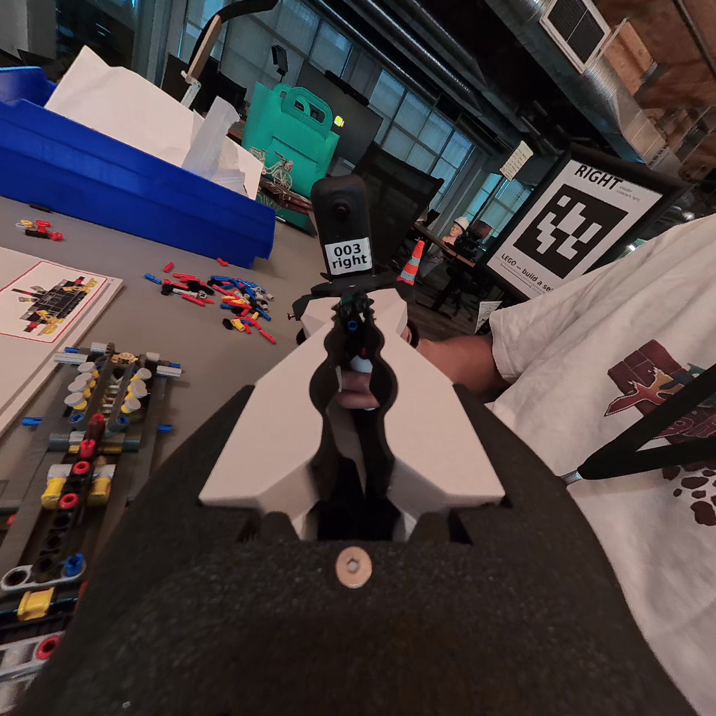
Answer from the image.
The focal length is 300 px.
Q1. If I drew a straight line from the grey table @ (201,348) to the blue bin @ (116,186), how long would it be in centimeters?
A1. 23.1 cm.

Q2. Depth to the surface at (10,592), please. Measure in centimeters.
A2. 11.0 cm.

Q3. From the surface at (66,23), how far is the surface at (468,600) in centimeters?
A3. 662.5 cm.

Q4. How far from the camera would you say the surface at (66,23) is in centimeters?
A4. 371.3 cm.

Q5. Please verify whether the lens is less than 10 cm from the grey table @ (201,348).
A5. Nope.

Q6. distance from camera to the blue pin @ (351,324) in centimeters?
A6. 13.6 cm.

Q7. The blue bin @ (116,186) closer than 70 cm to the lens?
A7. Yep.

